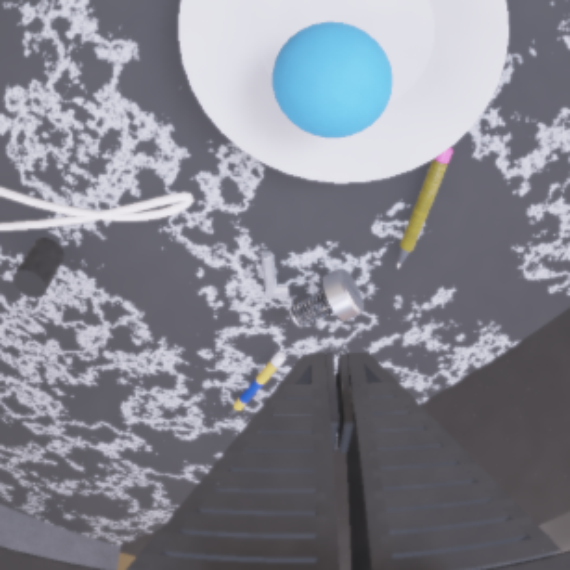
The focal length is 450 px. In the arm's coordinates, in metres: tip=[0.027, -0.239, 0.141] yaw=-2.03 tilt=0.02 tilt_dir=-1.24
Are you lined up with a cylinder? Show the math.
Cylinder: at (38, 268)
Where the gripper would land: (307, 129)
Offset right in the image: about -0.195 m
Offset up in the image: about -0.103 m
Image right, in the arm's axes = (cos(yaw), sin(yaw)) = (cos(-2.03), sin(-2.03)) = (-0.443, -0.896)
Image up, in the arm's axes = (-sin(yaw), cos(yaw)) = (0.896, -0.443)
Move = offset right * image right + offset up * image up = -0.195 * (-0.443, -0.896) + (-0.103) * (0.896, -0.443) = (-0.006, 0.220) m
Goal = tip + move = (0.027, -0.239) + (-0.006, 0.220) = (0.021, -0.019) m
Distance to move = sqrt((-0.006)^2 + 0.220^2) = 0.220 m
Lined up (within 0.02 m)? 0.220 >= 0.02, so no
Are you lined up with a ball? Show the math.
Ball: at (333, 80)
Where the gripper would land: (307, 129)
Offset right in the image: about 0.010 m
Offset up in the image: about 0.029 m
Image right, in the arm's axes = (cos(yaw), sin(yaw)) = (cos(-2.03), sin(-2.03)) = (-0.443, -0.896)
Image up, in the arm's axes = (-sin(yaw), cos(yaw)) = (0.896, -0.443)
Move = offset right * image right + offset up * image up = 0.010 * (-0.443, -0.896) + 0.029 * (0.896, -0.443) = (0.022, -0.022) m
Goal = tip + move = (0.027, -0.239) + (0.022, -0.022) = (0.049, -0.261) m
Distance to move = sqrt(0.022^2 + (-0.022)^2) = 0.031 m
Lined up (within 0.02 m)? 0.031 >= 0.02, so no
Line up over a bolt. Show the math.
Bolt: at (331, 299)
Where the gripper would land: (307, 129)
Offset right in the image: about 0.021 m
Offset up in the image: about -0.138 m
Image right, in the arm's axes = (cos(yaw), sin(yaw)) = (cos(-2.03), sin(-2.03)) = (-0.443, -0.896)
Image up, in the arm's axes = (-sin(yaw), cos(yaw)) = (0.896, -0.443)
Move = offset right * image right + offset up * image up = 0.021 * (-0.443, -0.896) + (-0.138) * (0.896, -0.443) = (-0.133, 0.042) m
Goal = tip + move = (0.027, -0.239) + (-0.133, 0.042) = (-0.106, -0.197) m
Distance to move = sqrt((-0.133)^2 + 0.042^2) = 0.139 m
Already lined up (within 0.02 m)? 0.139 >= 0.02, so no
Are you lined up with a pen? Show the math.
Pen: at (424, 203)
Where the gripper would land: (307, 129)
Offset right in the image: about 0.084 m
Offset up in the image: about -0.070 m
Image right, in the arm's axes = (cos(yaw), sin(yaw)) = (cos(-2.03), sin(-2.03)) = (-0.443, -0.896)
Image up, in the arm's axes = (-sin(yaw), cos(yaw)) = (0.896, -0.443)
Move = offset right * image right + offset up * image up = 0.084 * (-0.443, -0.896) + (-0.070) * (0.896, -0.443) = (-0.100, -0.044) m
Goal = tip + move = (0.027, -0.239) + (-0.100, -0.044) = (-0.073, -0.283) m
Distance to move = sqrt((-0.100)^2 + (-0.044)^2) = 0.109 m
Lined up (within 0.02 m)? 0.109 >= 0.02, so no
